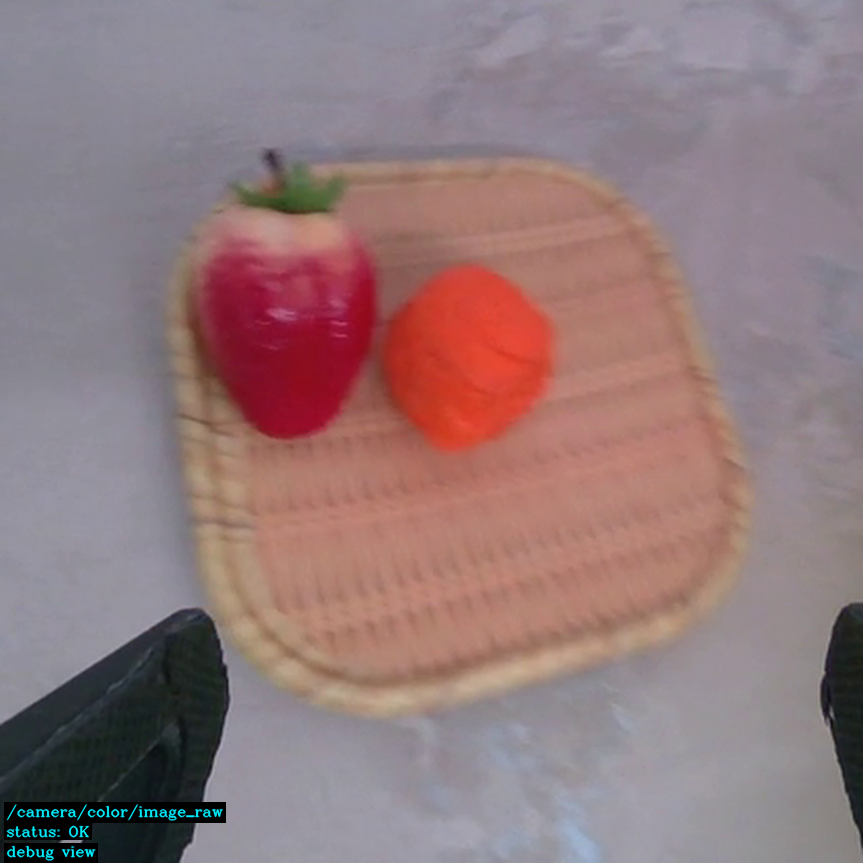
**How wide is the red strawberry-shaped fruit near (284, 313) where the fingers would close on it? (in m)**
0.057 m

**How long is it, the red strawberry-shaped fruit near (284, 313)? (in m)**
0.081 m

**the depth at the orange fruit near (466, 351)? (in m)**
0.251 m

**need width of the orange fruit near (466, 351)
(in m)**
0.058 m

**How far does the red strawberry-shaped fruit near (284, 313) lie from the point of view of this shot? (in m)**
0.240 m

